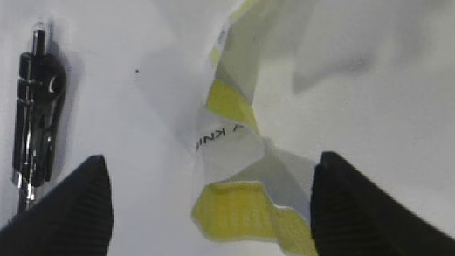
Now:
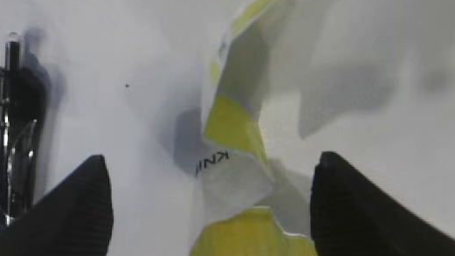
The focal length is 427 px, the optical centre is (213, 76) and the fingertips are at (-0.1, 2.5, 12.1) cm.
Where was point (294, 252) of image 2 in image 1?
[283, 219]
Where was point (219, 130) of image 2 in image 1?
[217, 109]
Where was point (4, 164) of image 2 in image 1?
[28, 138]
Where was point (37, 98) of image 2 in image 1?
[58, 80]
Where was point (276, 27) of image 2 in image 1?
[268, 20]
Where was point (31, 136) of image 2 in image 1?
[52, 114]
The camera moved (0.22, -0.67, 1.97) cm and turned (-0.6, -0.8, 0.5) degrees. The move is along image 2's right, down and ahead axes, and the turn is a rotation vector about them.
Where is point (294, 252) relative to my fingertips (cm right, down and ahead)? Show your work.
In image 1: (283, 219)
Lens distortion: small
Without the rotation = (283, 219) rotated by (0.6, 0.8, -0.5) degrees = (290, 214)
Disparity in y = 214 - 252 = -38 px
Pixels from centre = 214 - 76 = 138 px
Depth = (focal length * move down - pixels from centre * move ahead) / disparity = (427 * (-0.67) - 138 * 1.97) / (-38) = (-286.09 - 271.86) / (-38) = -557.95 / (-38) = 14.7 cm
Right of the camera = (x - centre x) * depth / focal length = (294 - 213) * 14.7 / 427 = 2.8 cm
Down from the camera = (y - centre y) * depth / focal length = (252 - 76) * 14.7 / 427 = 6.1 cm
From the fingertips = (right, down, depth) - fingertips = (2.8, 6.1, 14.7) - (-0.1, 2.5, 12.1) = (2.9, 3.6, 2.6) cm
Would closing now pinch that exact spot? no
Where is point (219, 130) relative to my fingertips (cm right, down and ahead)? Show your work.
In image 1: (217, 109)
Lens distortion: small
Without the rotation = (217, 109) rotated by (0.6, 0.8, -0.5) degrees = (223, 104)
Disparity in y = 104 - 130 = -26 px
Pixels from centre = 104 - 76 = 28 px
Depth = (focal length * move down - pixels from centre * move ahead) / disparity = (427 * (-0.67) - 28 * 1.97) / (-26) = (-286.09 - 55.16) / (-26) = -341.25 / (-26) = 13.1 cm
Right of the camera = (x - centre x) * depth / focal length = (219 - 213) * 13.1 / 427 = 0.2 cm
Down from the camera = (y - centre y) * depth / focal length = (130 - 76) * 13.1 / 427 = 1.7 cm
From the fingertips = (right, down, depth) - fingertips = (0.2, 1.7, 13.1) - (-0.1, 2.5, 12.1) = (0.3, -0.8, 1.0) cm
Would closing now pinch that exact spot? maybe
